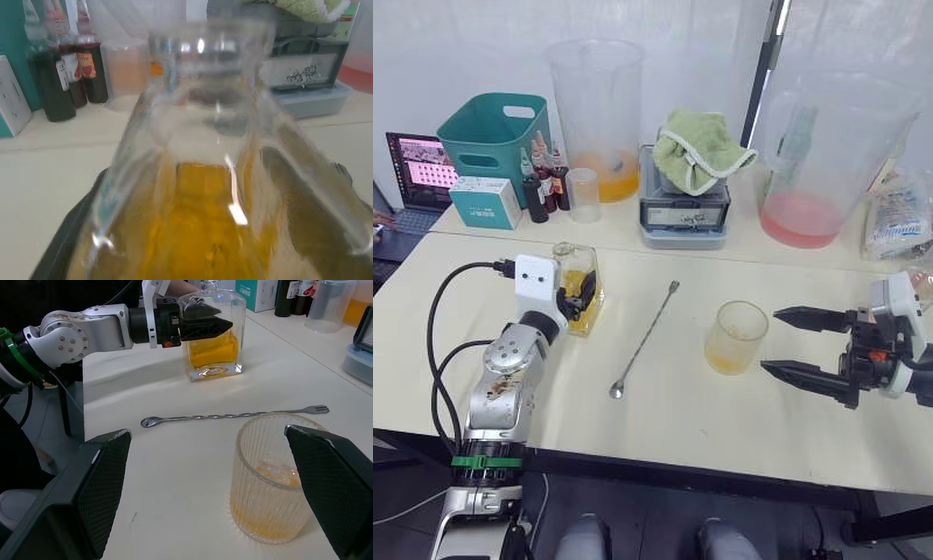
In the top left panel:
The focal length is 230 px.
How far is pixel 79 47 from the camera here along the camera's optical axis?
310 millimetres

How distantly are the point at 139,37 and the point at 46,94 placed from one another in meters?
0.144

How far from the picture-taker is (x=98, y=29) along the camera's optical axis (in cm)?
32.7

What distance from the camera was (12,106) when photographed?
0.269 metres

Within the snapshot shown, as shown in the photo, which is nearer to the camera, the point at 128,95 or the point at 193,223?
the point at 193,223

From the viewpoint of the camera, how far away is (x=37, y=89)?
284mm

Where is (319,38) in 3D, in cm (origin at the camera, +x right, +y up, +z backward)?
(17.2, 12.9, -29.6)

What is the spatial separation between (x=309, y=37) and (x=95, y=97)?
30.9cm

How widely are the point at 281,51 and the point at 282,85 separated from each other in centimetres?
4.6

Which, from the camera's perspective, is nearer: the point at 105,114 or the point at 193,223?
the point at 193,223

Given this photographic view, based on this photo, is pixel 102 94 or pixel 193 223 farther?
pixel 102 94

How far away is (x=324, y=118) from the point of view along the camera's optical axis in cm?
32.3

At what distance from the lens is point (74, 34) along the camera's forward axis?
0.987ft

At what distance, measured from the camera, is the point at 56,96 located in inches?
11.44

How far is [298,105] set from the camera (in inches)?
11.71

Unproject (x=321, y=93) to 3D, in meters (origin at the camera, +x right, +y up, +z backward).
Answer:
(0.179, 0.060, -0.304)

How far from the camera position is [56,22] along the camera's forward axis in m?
0.280

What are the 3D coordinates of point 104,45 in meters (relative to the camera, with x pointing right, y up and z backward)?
(-0.109, 0.124, -0.304)

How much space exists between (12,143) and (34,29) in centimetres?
13.3

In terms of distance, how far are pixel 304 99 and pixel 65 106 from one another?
0.313 metres
